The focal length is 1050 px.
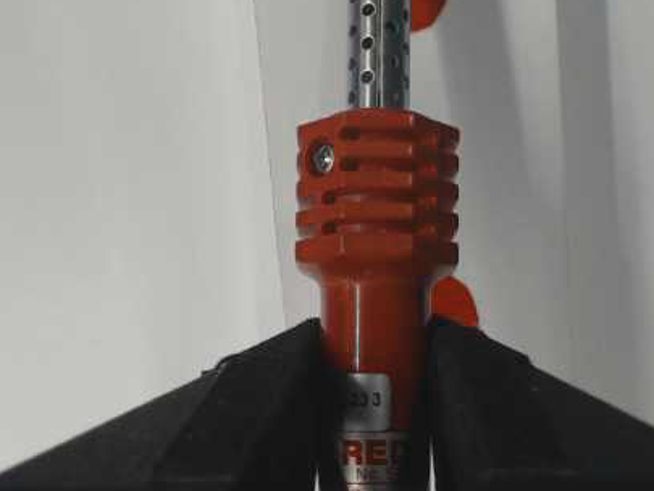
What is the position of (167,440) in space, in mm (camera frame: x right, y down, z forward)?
(-15, 18, 97)

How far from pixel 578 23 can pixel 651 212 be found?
4.0 centimetres

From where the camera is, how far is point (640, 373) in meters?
0.21

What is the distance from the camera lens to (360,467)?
0.14 meters

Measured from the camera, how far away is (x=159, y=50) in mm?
209

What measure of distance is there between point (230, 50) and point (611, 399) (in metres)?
0.10

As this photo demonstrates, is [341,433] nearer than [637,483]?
No

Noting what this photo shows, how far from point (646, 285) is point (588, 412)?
113 mm

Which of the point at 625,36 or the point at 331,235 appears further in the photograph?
the point at 625,36

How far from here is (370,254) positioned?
0.15m

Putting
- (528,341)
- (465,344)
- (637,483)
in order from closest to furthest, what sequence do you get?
(637,483), (465,344), (528,341)

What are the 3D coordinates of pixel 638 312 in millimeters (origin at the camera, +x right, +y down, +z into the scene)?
(63, 13, 209)

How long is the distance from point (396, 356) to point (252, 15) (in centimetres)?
8.7

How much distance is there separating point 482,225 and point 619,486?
0.391ft

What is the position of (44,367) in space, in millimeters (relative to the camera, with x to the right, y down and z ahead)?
(-58, 25, 217)

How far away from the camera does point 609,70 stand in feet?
0.67

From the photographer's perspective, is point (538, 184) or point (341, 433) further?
point (538, 184)

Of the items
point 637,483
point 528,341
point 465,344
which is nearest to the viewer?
point 637,483

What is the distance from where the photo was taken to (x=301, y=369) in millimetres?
130

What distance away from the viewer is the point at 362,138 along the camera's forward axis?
0.15 m

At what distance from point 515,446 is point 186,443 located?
30 mm

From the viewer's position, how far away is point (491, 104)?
0.648ft

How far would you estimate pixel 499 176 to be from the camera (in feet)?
0.65
